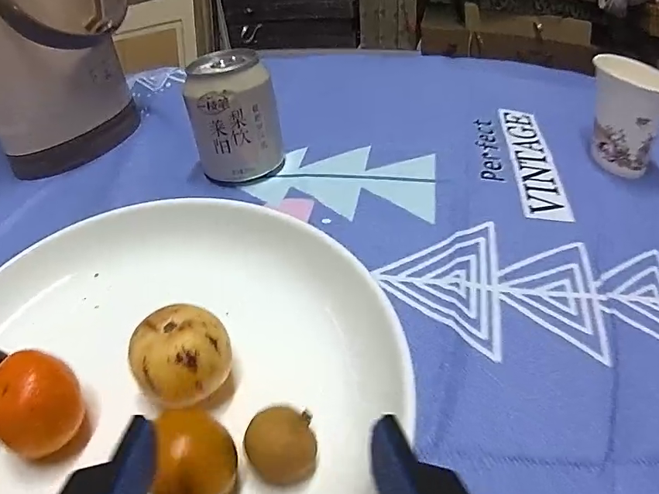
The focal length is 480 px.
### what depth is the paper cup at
23.3 centimeters

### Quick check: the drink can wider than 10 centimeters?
No

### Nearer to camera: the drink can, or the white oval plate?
The white oval plate

